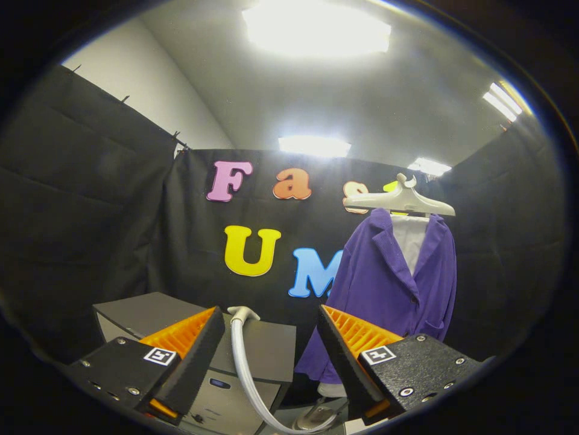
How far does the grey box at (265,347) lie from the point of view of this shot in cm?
Roughly 36.9 cm.
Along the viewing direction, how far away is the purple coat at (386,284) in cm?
Roughly 42.9 cm.
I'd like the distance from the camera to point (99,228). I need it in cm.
Roughly 60.5 cm.
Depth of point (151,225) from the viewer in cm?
Roughly 95.1 cm.
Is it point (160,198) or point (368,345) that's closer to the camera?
Point (368,345).
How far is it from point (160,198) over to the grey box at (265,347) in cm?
Roughly 111.9 cm.
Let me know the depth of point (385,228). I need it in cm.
Roughly 46.5 cm.
